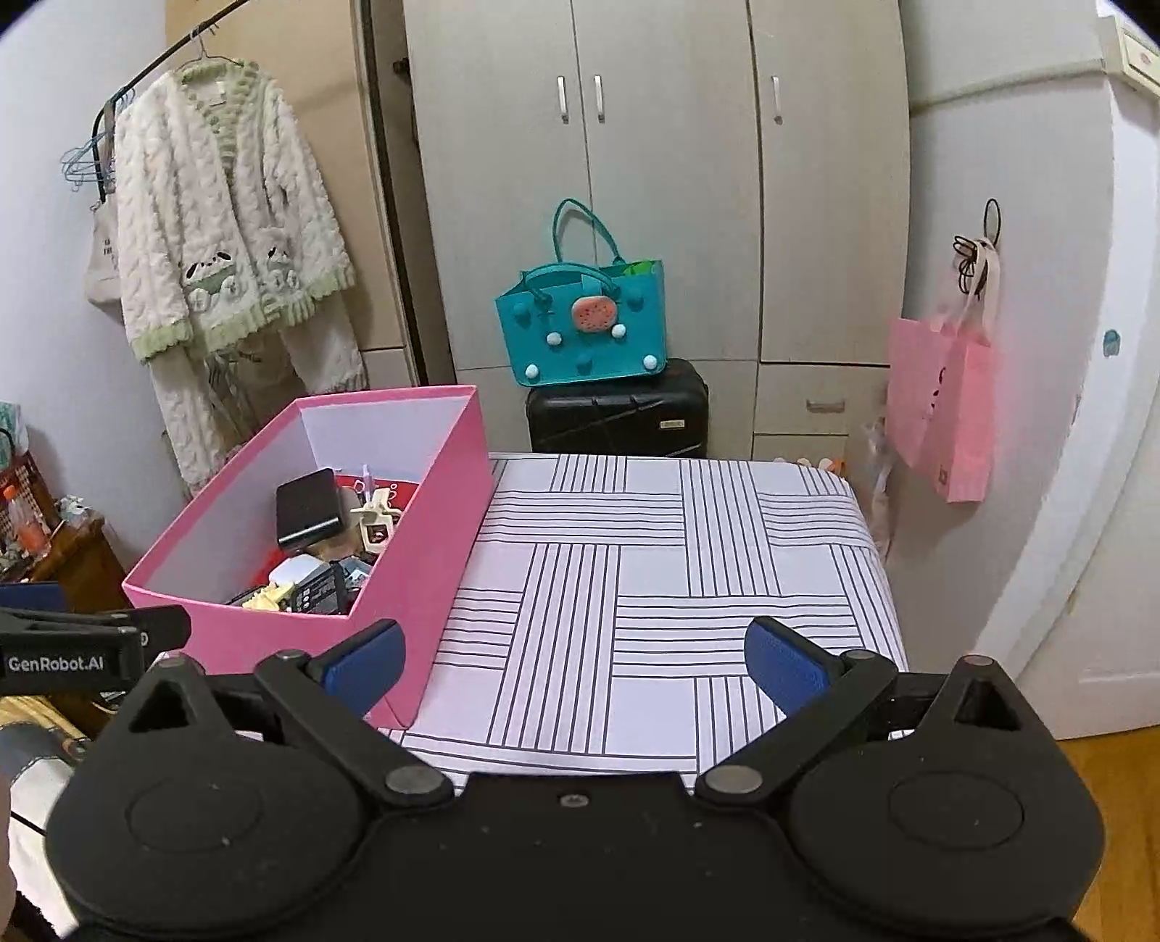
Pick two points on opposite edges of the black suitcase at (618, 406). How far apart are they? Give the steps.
Real size ≈ 35.5 cm
Endpoints: (525, 403), (709, 409)
Size in pixels = sqrt((709 - 525)^2 + (409 - 403)^2) = 184 px
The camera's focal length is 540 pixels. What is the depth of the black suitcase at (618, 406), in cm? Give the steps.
Depth = focal length * real size / size in pixels = 540 * 35.5 / 184 = 104.2 cm
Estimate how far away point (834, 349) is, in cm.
110.4
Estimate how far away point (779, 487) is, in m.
0.507
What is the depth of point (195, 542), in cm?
35.7
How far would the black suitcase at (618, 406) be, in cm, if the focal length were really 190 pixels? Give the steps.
Depth = focal length * real size / size in pixels = 190 * 35.5 / 184 = 36.7 cm
